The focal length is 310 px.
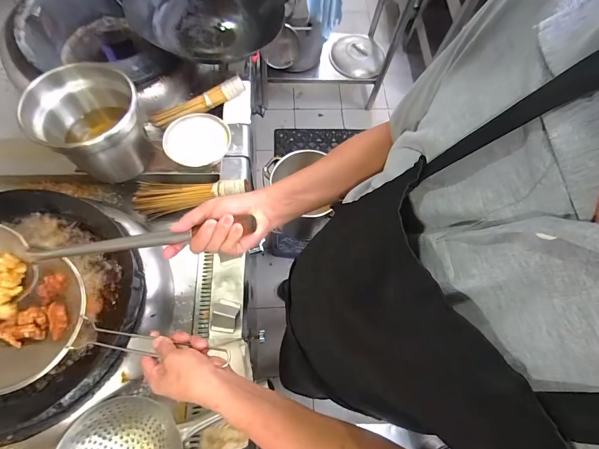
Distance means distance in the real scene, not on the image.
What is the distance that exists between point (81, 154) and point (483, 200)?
0.77 meters

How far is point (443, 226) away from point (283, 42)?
1.39m

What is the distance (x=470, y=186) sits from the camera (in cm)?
21.6

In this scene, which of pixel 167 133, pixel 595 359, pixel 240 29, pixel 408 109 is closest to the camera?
pixel 595 359

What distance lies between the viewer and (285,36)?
134.1 centimetres

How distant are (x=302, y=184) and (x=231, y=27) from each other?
69.9 cm

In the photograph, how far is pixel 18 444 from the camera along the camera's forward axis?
1.860 feet

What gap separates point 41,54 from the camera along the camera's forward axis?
0.87 m

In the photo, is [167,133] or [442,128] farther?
[167,133]

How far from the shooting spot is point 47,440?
1.950 feet

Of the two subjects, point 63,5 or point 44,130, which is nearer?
point 44,130

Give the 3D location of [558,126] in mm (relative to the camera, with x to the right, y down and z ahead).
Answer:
(135, -51, 161)

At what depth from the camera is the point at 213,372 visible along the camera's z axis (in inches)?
15.30

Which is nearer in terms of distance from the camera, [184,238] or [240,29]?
[184,238]

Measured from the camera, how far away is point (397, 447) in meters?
0.36

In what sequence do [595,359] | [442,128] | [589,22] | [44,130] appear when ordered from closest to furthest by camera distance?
[595,359]
[589,22]
[442,128]
[44,130]

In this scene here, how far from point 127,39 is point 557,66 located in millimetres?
1304

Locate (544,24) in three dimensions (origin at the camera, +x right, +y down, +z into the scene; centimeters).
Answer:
(15.2, -12.4, 19.1)

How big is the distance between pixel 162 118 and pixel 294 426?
85.0 cm

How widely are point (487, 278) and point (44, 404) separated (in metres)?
0.69

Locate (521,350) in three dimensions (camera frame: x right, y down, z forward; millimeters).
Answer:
(126, 72, 176)

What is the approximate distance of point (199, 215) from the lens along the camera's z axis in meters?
0.43

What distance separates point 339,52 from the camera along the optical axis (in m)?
1.66
